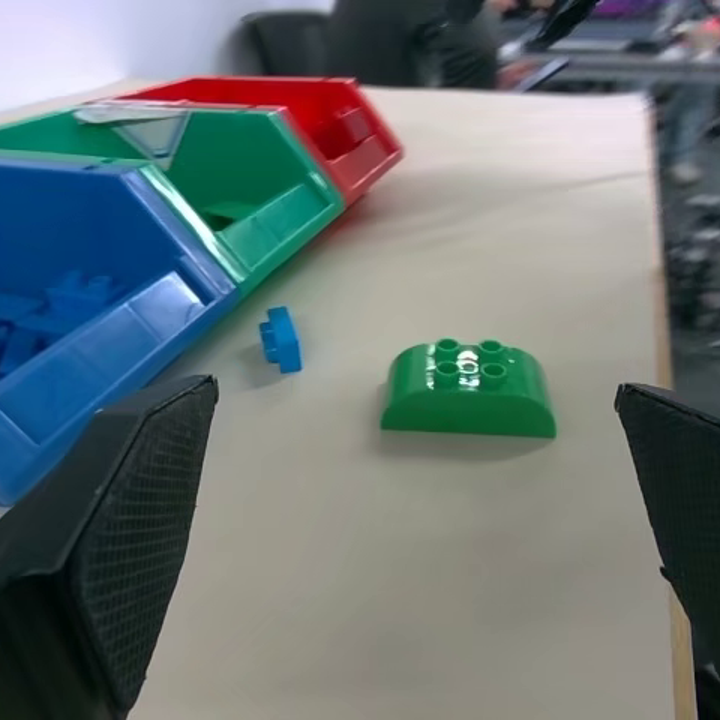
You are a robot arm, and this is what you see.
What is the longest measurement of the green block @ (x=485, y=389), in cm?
5.8 centimetres.
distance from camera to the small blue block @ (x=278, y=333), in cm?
25.3 centimetres.
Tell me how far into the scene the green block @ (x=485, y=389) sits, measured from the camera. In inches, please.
8.2 inches.
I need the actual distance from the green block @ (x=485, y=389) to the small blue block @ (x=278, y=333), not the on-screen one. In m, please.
0.095 metres.
